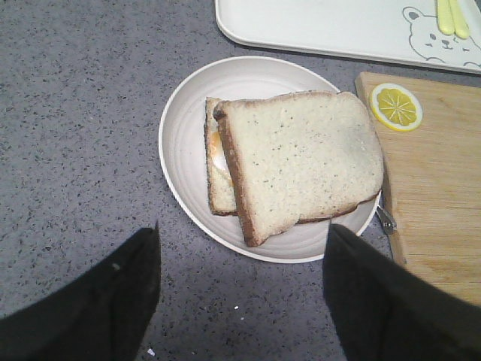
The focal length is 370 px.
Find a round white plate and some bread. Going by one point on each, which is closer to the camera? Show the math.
Round white plate: at (243, 77), depth ≈ 36.4 cm
Bread: at (303, 152), depth ≈ 30.0 cm
Depths: 30.0 < 36.4
Closer: bread
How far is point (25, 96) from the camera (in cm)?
31.1
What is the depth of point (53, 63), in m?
0.332
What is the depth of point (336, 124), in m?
0.319
